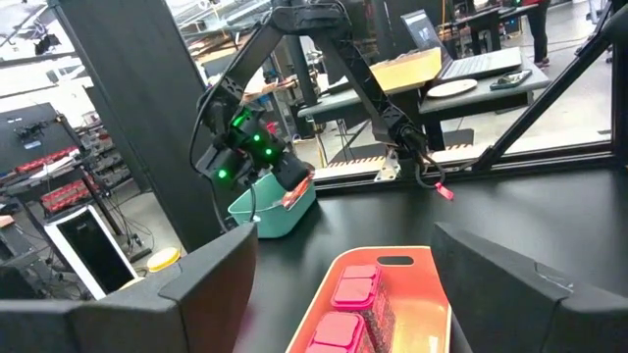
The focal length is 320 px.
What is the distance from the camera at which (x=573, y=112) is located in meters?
2.52

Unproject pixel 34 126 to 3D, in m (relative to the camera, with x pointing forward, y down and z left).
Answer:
(2.604, -0.436, 2.337)

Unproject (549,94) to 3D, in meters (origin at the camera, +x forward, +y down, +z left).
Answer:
(0.530, -0.143, -0.393)

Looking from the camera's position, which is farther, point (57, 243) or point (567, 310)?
point (57, 243)

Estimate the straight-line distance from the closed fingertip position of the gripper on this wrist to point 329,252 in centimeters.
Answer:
48.0

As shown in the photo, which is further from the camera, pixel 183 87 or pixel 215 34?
pixel 215 34

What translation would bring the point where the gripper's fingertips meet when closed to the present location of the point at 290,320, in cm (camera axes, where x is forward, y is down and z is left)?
(34.5, 18.3, 4.7)

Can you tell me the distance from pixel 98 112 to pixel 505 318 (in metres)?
5.86

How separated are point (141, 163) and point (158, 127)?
20.6 cm

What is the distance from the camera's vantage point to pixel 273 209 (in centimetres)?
64.4

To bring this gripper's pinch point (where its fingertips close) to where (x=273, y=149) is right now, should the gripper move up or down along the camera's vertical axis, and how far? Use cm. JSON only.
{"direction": "up", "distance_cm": 7.5}

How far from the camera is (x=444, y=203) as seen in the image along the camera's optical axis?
597 millimetres

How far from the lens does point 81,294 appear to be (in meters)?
2.60

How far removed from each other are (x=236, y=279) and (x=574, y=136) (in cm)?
78.8

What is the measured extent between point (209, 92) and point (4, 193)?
311.7cm

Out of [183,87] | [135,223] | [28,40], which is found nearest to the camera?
[183,87]

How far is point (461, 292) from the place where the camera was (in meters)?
0.09

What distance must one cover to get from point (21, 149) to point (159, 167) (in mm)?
1813

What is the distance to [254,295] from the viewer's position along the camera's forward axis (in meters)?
0.53

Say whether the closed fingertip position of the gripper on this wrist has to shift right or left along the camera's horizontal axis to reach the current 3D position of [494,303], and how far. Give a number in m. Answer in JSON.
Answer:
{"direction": "right", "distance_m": 0.032}

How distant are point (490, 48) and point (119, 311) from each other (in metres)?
4.23

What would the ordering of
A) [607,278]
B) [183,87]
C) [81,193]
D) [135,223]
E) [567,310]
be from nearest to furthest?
[567,310] < [607,278] < [183,87] < [81,193] < [135,223]

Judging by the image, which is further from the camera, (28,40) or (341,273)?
(28,40)

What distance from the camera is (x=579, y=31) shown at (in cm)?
395.8

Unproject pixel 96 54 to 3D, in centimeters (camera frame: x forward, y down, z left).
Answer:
(145.0, -57.8, 101.6)

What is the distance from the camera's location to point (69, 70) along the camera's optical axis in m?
4.64

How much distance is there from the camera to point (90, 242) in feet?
4.04
